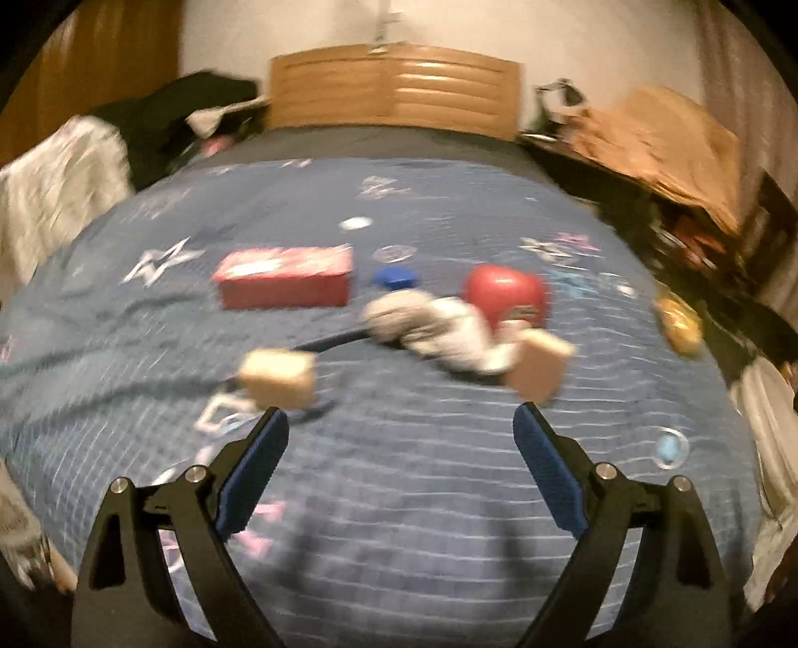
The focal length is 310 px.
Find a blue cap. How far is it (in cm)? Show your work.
Pixel: (394, 277)
Opposite edges: (373, 281), (417, 275)
Apparent span = sqrt((417 - 373)**2 + (281 - 275)**2) = 44 px
Real span ~ 4.7 cm
Depth = focal length * real span / apparent span = 310 * 4.7 / 44 = 33.1 cm
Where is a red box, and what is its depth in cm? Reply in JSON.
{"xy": [284, 279], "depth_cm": 26.7}
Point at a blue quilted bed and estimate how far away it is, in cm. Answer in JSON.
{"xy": [399, 498], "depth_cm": 15.8}
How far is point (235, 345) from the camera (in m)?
0.24
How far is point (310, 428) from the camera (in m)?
0.19
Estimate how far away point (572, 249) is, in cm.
42.2
